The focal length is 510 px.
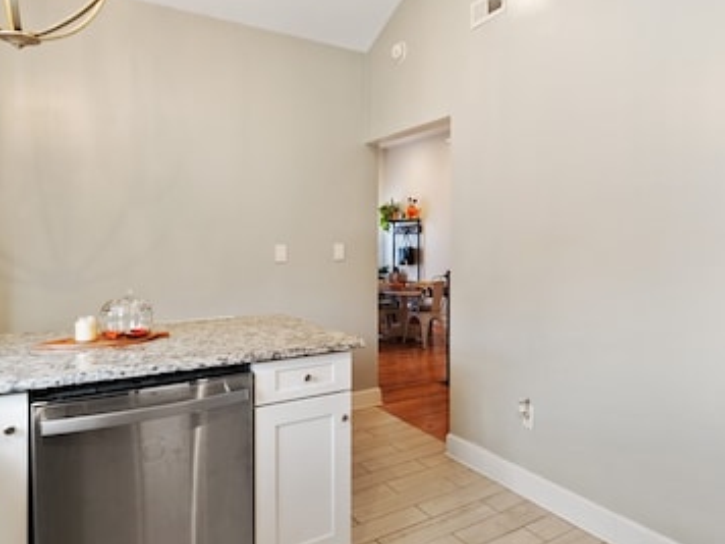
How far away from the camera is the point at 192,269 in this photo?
356 cm

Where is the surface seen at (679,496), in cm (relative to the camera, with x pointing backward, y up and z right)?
(-192, -88, 125)

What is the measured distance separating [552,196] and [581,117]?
399mm

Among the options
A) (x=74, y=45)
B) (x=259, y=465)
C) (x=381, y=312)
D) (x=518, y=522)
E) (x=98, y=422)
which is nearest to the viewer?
(x=98, y=422)

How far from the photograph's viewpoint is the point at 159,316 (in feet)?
11.4

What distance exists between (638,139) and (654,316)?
0.74 metres

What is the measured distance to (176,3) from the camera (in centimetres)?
337

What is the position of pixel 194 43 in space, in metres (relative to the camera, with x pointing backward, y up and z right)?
(-3.48, 1.53, -1.09)

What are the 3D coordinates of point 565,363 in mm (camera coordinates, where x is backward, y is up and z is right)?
(-2416, -441, 998)

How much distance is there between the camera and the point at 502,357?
2.81 meters

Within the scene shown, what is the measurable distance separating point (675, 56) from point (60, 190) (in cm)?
328

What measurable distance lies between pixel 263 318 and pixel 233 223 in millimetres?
1308

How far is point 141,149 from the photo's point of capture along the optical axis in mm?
3378

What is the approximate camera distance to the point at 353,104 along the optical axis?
13.3 feet

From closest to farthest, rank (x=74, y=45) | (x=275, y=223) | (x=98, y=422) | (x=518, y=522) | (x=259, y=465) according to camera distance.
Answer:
(x=98, y=422)
(x=259, y=465)
(x=518, y=522)
(x=74, y=45)
(x=275, y=223)

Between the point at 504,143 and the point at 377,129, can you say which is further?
the point at 377,129

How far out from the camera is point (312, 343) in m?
1.99

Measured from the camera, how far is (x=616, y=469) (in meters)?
2.18

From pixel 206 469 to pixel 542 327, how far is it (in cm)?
165

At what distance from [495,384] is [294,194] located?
202 cm

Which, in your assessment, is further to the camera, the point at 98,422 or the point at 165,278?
the point at 165,278

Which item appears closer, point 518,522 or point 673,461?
point 673,461

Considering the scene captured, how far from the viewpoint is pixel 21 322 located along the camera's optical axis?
3.16 metres
